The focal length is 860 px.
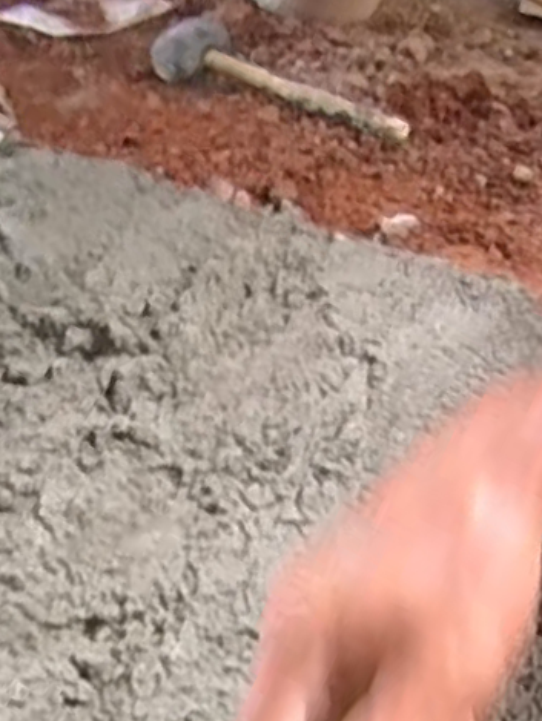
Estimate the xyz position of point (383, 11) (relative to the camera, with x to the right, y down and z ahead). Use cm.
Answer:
(16.2, -50.6, 119.7)

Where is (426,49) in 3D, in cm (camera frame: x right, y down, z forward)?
(20.5, -41.0, 109.2)

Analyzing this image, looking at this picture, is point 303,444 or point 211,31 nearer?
point 303,444

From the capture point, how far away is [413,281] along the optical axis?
2.473 feet

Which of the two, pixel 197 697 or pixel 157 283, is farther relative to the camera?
pixel 157 283

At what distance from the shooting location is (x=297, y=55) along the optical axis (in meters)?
1.047

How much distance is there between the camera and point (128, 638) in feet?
1.761

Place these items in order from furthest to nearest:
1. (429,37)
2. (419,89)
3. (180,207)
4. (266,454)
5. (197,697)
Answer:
(429,37) > (419,89) > (180,207) > (266,454) > (197,697)

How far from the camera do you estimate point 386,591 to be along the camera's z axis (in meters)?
0.239

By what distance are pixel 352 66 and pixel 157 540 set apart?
0.694 metres

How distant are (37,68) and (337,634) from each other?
35.25 inches

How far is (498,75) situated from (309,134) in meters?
0.311

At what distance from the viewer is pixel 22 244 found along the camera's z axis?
0.755 m

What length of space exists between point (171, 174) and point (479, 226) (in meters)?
0.312

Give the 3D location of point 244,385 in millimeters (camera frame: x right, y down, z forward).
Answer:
(-20, 18, 670)

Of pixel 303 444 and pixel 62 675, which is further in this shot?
pixel 303 444

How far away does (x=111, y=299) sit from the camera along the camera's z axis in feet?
2.329

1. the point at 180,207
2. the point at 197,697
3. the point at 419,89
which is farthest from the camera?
the point at 419,89

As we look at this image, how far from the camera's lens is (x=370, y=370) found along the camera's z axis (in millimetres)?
683

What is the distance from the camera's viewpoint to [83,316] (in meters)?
0.691

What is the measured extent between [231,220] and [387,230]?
155mm

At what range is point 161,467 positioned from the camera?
0.611 m

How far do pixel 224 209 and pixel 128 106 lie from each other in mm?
238
